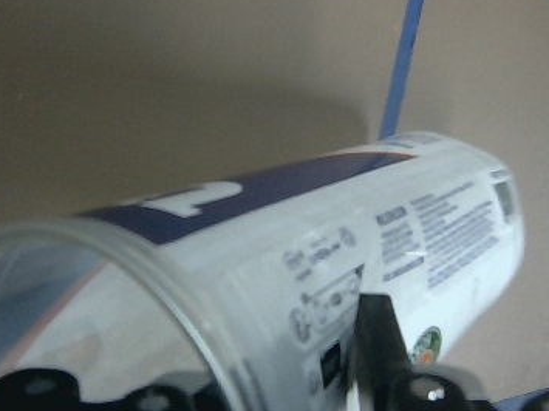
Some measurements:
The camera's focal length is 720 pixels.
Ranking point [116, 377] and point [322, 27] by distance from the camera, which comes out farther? Point [322, 27].
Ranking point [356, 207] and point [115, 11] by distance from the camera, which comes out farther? Point [115, 11].
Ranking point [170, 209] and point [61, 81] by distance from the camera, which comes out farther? Point [61, 81].
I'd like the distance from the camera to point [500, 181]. 0.238 m.
